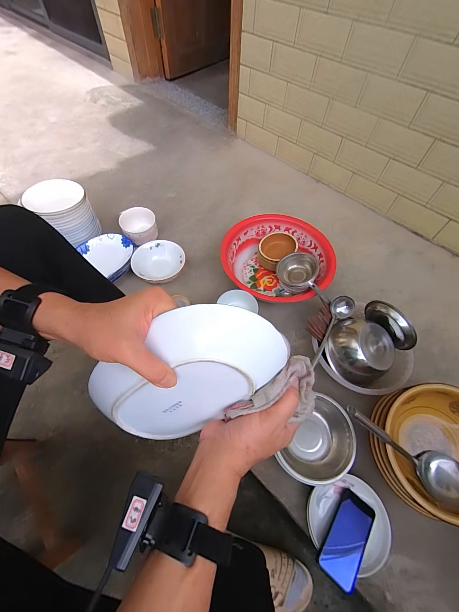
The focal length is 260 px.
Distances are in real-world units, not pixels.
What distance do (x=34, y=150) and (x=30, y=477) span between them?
57.96 inches

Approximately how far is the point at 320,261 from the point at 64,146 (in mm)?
1422

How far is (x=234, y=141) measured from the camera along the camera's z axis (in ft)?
4.680

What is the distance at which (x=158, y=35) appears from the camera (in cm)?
160.5

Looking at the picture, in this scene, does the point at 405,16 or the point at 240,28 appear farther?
the point at 240,28

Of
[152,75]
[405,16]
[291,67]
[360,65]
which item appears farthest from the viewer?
[152,75]

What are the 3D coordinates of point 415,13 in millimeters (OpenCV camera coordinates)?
(556, -875, 774)

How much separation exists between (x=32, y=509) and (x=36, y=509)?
0.014 meters

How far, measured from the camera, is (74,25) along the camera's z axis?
1834 millimetres

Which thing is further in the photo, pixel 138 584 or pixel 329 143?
pixel 329 143

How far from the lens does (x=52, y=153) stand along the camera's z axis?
4.241ft

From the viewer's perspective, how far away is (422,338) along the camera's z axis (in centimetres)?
83.7

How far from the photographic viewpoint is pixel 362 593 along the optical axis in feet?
1.760

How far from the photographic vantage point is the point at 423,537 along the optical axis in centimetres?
57.7

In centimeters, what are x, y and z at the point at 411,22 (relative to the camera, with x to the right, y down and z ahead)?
(55.4, -86.4, 78.9)

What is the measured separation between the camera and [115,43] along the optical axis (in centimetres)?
163.3

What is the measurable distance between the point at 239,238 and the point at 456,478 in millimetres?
841

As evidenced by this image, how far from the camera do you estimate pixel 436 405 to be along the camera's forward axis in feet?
2.011

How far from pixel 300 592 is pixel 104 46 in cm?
283.3

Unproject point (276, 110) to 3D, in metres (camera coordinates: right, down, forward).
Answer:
(0.222, -0.923, 1.223)

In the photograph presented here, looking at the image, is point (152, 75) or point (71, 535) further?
point (152, 75)

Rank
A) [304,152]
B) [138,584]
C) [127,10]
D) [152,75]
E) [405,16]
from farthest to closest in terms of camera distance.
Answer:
1. [152,75]
2. [127,10]
3. [304,152]
4. [405,16]
5. [138,584]

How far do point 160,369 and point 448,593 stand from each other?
2.650 ft
